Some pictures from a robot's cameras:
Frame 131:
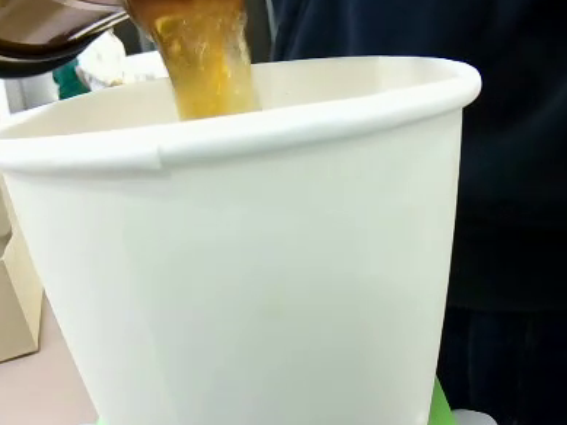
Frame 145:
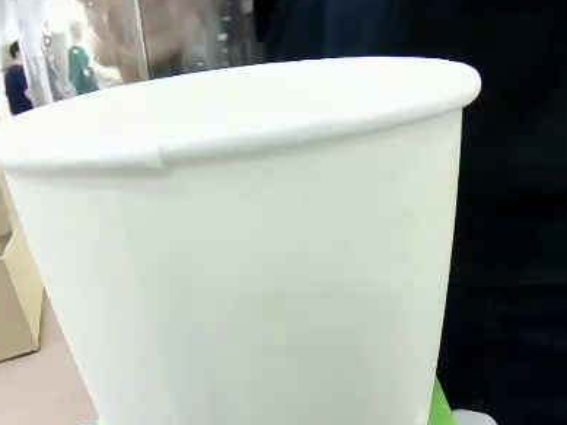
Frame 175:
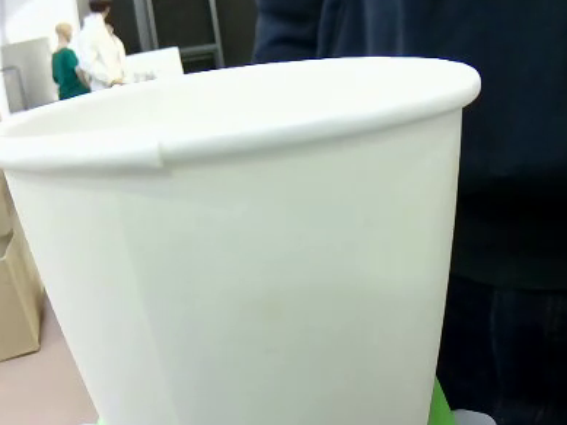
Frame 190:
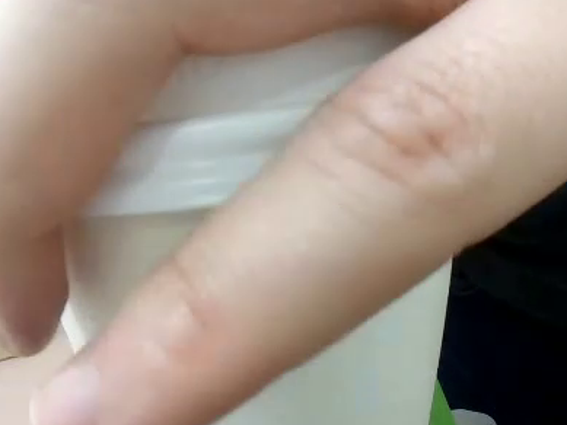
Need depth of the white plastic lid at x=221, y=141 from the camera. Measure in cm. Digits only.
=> 6
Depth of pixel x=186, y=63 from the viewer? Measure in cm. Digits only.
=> 6
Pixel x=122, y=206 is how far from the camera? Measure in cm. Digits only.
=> 6
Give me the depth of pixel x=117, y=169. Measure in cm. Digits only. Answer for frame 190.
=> 6
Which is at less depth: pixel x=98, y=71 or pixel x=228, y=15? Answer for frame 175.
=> pixel x=98, y=71
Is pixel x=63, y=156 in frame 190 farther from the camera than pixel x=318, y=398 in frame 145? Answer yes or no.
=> No.
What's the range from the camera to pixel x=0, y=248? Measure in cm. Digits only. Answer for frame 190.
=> 6
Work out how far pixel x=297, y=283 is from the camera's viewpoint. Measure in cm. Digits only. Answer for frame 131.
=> 7
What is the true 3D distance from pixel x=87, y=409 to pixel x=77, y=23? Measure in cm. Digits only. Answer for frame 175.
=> 635
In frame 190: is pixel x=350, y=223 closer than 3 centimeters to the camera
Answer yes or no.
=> No.
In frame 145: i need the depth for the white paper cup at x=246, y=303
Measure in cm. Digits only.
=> 7
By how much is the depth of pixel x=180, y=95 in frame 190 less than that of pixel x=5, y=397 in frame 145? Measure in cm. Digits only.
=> 31
